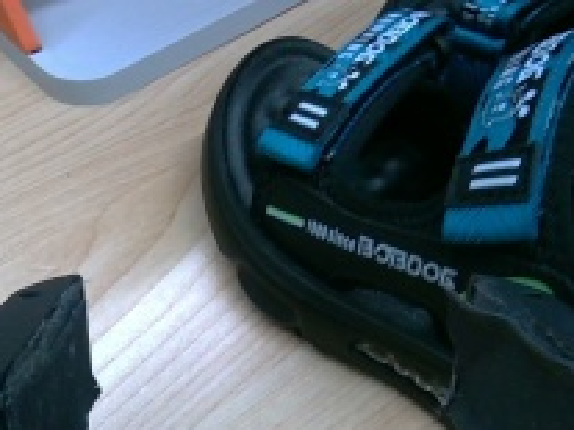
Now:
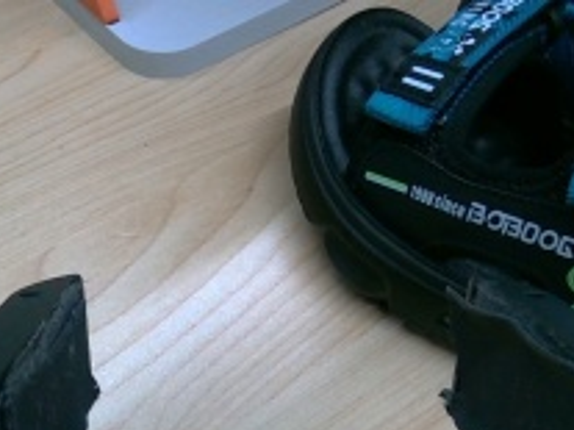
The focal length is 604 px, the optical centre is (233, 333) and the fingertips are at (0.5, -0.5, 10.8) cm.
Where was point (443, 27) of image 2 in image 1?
[332, 60]
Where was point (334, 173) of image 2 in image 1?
[240, 207]
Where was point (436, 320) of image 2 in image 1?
[348, 346]
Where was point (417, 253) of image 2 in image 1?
[321, 284]
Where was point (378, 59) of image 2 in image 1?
[284, 89]
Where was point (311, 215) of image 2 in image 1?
[224, 247]
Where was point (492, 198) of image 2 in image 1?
[377, 232]
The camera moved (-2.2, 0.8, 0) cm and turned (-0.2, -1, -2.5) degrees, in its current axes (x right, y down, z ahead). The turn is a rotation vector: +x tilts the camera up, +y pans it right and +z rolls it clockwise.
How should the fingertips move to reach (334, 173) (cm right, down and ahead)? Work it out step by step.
In image 1: (240, 207)
Lens distortion: small
Without the rotation = (240, 207) rotated by (0.2, 1, 2.5) degrees = (256, 205)
Shift in x = 256 - 334 = -78 px
Pixels from centre = 256 - 233 = 23 px
Depth = (focal length * move right - pixels from centre * move ahead) / shift = (604 * (-2.2) - 23 * 0) / (-78) = (-1328.8 - 0) / (-78) = -1328.8 / (-78) = 17.0 cm
Right of the camera = (x - centre x) * depth / focal length = (334 - 233) * 17.0 / 604 = 2.8 cm
Down from the camera = (y - centre y) * depth / focal length = (173 - 333) * 17.0 / 604 = -4.5 cm
From the fingertips = (right, down, depth) - fingertips = (2.8, -4.5, 17.0) - (0.5, -0.5, 10.8) = (2.3, -4.0, 6.2) cm
If I closed now, would that point be between the fingertips? no
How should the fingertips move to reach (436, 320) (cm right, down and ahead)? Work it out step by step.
In image 1: (348, 346)
Lens distortion: small
Without the rotation = (348, 346) rotated by (0.2, 1, 2.5) degrees = (358, 349)
Shift in x = 358 - 436 = -78 px
Pixels from centre = 358 - 233 = 125 px
Depth = (focal length * move right - pixels from centre * move ahead) / shift = (604 * (-2.2) - 125 * 0) / (-78) = (-1328.8 - 0) / (-78) = -1328.8 / (-78) = 17.0 cm
Right of the camera = (x - centre x) * depth / focal length = (436 - 233) * 17.0 / 604 = 5.7 cm
Down from the camera = (y - centre y) * depth / focal length = (320 - 333) * 17.0 / 604 = -0.4 cm
From the fingertips = (right, down, depth) - fingertips = (5.7, -0.4, 17.0) - (0.5, -0.5, 10.8) = (5.2, 0.1, 6.2) cm
If I closed now, would that point be between the fingertips? no
